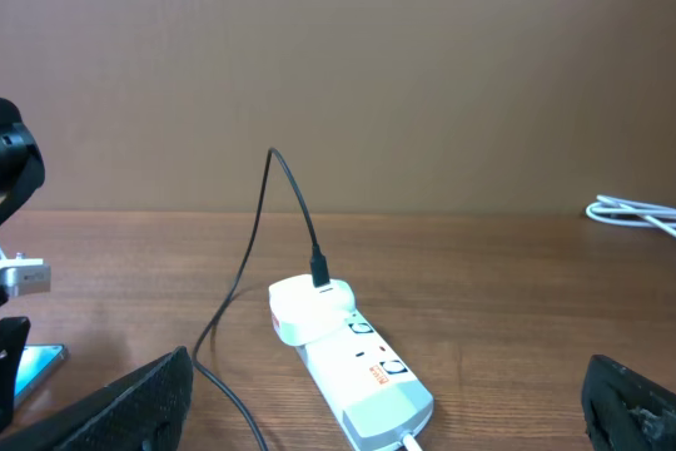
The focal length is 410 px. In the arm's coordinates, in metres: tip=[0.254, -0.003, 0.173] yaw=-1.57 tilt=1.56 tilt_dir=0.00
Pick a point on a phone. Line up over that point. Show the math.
Phone: at (43, 356)
Where the gripper would land: below the image
Offset right in the image ≈ -0.294 m
Offset up in the image ≈ 0.191 m
Image right, in the arm's axes = (cos(yaw), sin(yaw)) = (cos(-1.57), sin(-1.57)) = (0.001, -1.000)
Image up, in the arm's axes = (-sin(yaw), cos(yaw)) = (1.000, 0.001)
Move = offset right · image right + offset up · image up = -0.294 · (0.001, -1.000) + 0.191 · (1.000, 0.001) = (0.191, 0.294) m
Target = tip + move = (0.254, -0.003) + (0.191, 0.294) = (0.445, 0.291) m
Distance to move = √(0.191² + 0.294²) = 0.351 m
Lined up before the move (within 0.02 m)? 0.351 ≥ 0.02, so no
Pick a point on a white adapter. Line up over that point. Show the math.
White adapter: at (379, 399)
Where the gripper would land: below the image
Offset right in the image ≈ -0.004 m
Offset up in the image ≈ 0.137 m
Image right, in the arm's axes = (cos(yaw), sin(yaw)) = (cos(-1.57), sin(-1.57)) = (0.001, -1.000)
Image up, in the arm's axes = (-sin(yaw), cos(yaw)) = (1.000, 0.001)
Move = offset right · image right + offset up · image up = -0.004 · (0.001, -1.000) + 0.137 · (1.000, 0.001) = (0.137, 0.004) m
Target = tip + move = (0.254, -0.003) + (0.137, 0.004) = (0.391, 0.001) m
Distance to move = √(0.137² + 0.004²) = 0.137 m
Lined up before the move (within 0.02 m)? 0.137 ≥ 0.02, so no
